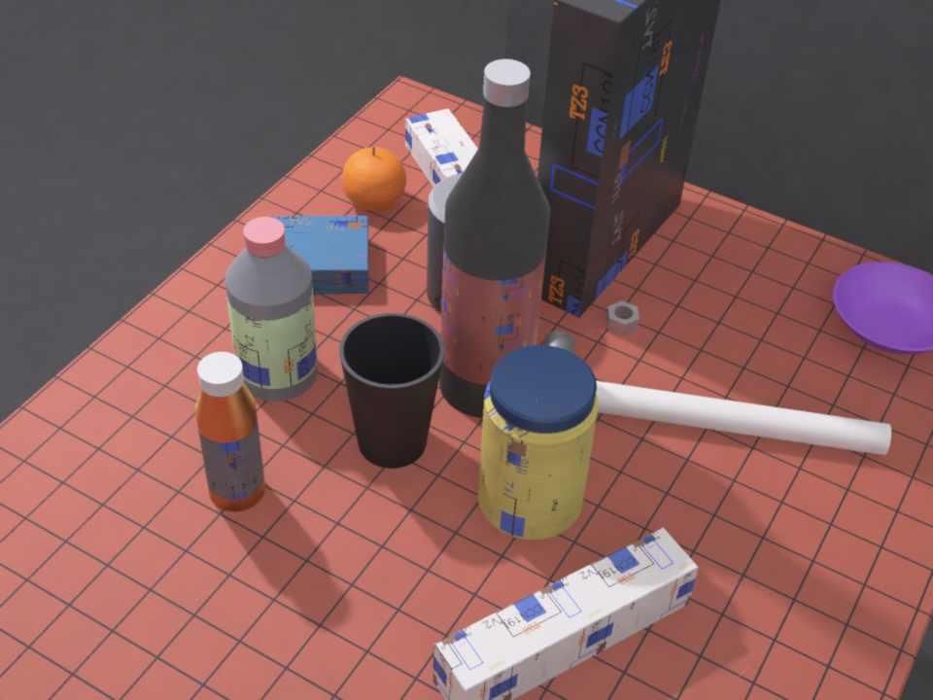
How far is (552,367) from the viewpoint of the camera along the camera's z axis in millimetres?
892

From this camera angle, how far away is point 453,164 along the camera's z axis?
47.68 inches

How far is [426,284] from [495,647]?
1.317 feet

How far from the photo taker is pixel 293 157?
236.3 cm

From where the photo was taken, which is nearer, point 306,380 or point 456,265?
point 456,265

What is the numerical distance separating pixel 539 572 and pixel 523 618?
8.6 cm

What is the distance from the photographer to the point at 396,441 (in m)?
0.967

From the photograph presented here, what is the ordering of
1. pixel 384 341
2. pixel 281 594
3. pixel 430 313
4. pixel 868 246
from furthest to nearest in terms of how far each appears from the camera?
1. pixel 868 246
2. pixel 430 313
3. pixel 384 341
4. pixel 281 594

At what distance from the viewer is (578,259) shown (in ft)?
3.534

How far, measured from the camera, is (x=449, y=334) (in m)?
0.992

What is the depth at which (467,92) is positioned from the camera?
2529 millimetres

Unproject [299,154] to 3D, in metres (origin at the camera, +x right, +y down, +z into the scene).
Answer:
(-0.307, -0.360, 2.372)

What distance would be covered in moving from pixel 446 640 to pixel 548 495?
0.133 m

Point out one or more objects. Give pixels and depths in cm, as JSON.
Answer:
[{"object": "box", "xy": [566, 621], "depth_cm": 85.1}]

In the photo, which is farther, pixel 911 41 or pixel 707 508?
pixel 911 41

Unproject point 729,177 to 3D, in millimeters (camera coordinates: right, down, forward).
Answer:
(318, -209, 1559)

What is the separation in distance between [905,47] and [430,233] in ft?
1.965

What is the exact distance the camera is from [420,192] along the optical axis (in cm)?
123.5
